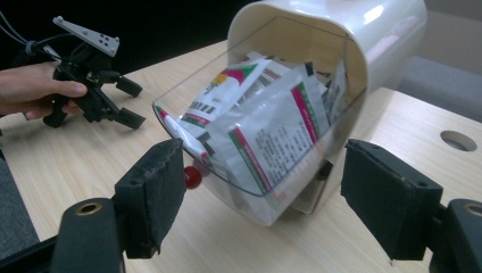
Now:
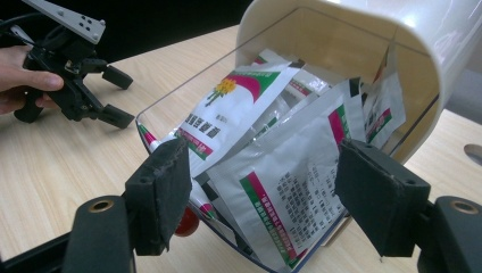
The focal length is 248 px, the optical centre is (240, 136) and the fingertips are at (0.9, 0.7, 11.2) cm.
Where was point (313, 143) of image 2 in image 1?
[280, 109]
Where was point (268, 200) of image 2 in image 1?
[249, 148]
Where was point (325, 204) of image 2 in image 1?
[294, 156]
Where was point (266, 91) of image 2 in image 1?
[248, 77]
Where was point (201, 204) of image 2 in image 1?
[201, 152]
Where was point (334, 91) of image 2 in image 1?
[294, 72]
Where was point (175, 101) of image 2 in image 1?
[181, 93]
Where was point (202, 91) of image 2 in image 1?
[201, 86]
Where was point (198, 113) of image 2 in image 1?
[199, 99]
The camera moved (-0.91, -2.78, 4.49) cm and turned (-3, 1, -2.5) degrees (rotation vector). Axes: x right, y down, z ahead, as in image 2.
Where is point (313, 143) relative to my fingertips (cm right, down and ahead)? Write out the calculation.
Match in image 1: (280, 109)
Lens distortion: small
With the camera's turn undone = (280, 109) rotated by (3, -1, 2.5) degrees = (277, 98)
Parallax in y = 98 - 143 = -45 px
Pixels from centre = 98 - 136 = -38 px
Depth = (focal length * move down - pixels from centre * move ahead) / parallax = (248 * (-2.78) - (-38) * 4.49) / (-45) = (-689.44 - (-170.62)) / (-45) = -518.82 / (-45) = 11.5 cm
Right of the camera = (x - centre x) * depth / focal length = (313 - 240) * 11.5 / 248 = 3.4 cm
Down from the camera = (y - centre y) * depth / focal length = (143 - 136) * 11.5 / 248 = 0.3 cm
Offset = (right, down, depth) - fingertips = (3.4, 0.3, 11.5) - (0.9, 0.7, 11.2) = (2.5, -0.4, 0.3) cm
Is that point where the fingertips would close? maybe
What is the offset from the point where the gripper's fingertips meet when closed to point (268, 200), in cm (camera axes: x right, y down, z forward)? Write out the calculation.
Match in image 1: (249, 148)
Lens distortion: small
With the camera's turn undone = (249, 148) rotated by (3, -1, 2.5) degrees = (244, 135)
Parallax in y = 135 - 200 = -65 px
Pixels from centre = 135 - 136 = -1 px
Depth = (focal length * move down - pixels from centre * move ahead) / parallax = (248 * (-2.78) - (-1) * 4.49) / (-65) = (-689.44 - (-4.49)) / (-65) = -684.95 / (-65) = 10.5 cm
Right of the camera = (x - centre x) * depth / focal length = (268 - 240) * 10.5 / 248 = 1.2 cm
Down from the camera = (y - centre y) * depth / focal length = (200 - 136) * 10.5 / 248 = 2.7 cm
Offset = (right, down, depth) - fingertips = (1.2, 2.7, 10.5) - (0.9, 0.7, 11.2) = (0.3, 2.0, -0.7) cm
Is that point where the fingertips would close? maybe
